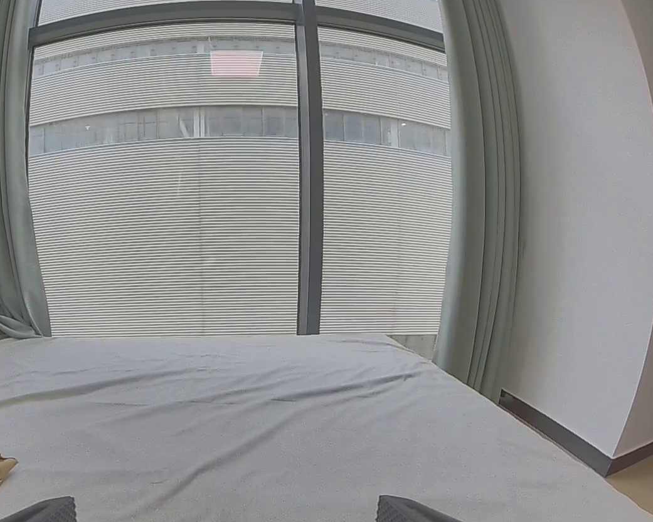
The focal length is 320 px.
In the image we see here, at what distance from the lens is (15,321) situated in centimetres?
101.7

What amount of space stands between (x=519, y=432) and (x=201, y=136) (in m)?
1.640

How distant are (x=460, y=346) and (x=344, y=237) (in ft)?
2.624

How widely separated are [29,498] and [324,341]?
4.004 ft

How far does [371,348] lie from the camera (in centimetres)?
134.1

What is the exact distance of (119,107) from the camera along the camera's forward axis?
1.330m

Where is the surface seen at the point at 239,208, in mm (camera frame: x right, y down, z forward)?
(-401, -258, 1541)

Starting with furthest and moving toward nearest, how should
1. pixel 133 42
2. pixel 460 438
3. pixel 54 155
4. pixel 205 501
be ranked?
pixel 133 42
pixel 54 155
pixel 460 438
pixel 205 501

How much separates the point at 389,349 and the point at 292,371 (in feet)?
1.657

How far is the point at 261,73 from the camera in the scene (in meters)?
1.568

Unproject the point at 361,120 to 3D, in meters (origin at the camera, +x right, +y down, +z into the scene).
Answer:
(0.189, -0.683, 1.622)

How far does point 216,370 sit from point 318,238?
0.798 meters

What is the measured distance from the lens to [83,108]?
4.149 feet

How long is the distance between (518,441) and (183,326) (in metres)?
1.401

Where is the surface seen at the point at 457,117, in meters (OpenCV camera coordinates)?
(0.677, -0.724, 1.642)

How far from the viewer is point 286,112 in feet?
5.285

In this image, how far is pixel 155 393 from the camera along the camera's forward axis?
2.373ft

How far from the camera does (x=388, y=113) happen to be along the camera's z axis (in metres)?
1.670

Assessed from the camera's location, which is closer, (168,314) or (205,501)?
(205,501)

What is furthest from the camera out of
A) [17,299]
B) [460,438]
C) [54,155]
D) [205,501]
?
[54,155]

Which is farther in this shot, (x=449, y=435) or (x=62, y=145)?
(x=62, y=145)

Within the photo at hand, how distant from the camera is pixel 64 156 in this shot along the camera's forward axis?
1.235m
